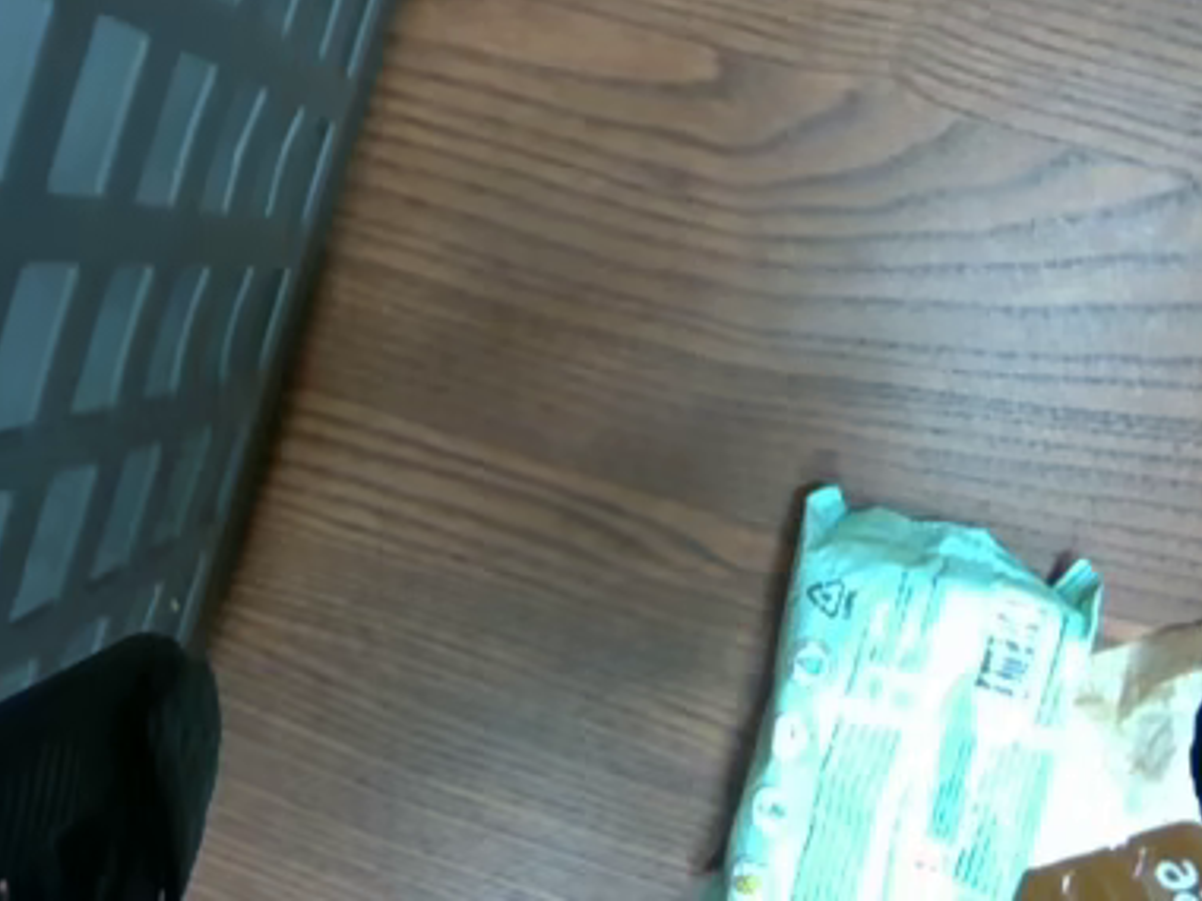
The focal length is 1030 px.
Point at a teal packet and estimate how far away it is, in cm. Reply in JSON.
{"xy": [934, 646], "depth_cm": 25.7}
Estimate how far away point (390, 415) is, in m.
0.289
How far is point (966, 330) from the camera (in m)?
0.278
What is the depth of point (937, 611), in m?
0.257
